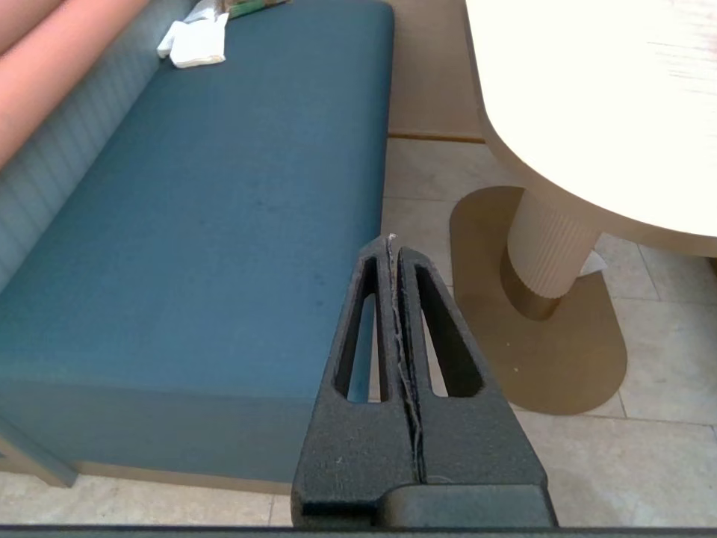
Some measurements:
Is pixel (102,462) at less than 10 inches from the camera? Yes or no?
No

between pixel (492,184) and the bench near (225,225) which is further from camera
Pixel (492,184)

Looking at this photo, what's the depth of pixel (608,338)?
48.4 inches

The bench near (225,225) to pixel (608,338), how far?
38.6 inches

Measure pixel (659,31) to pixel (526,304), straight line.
29.5 inches

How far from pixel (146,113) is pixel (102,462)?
26.3 inches

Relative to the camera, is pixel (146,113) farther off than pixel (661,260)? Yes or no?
No

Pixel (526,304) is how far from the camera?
47.9 inches

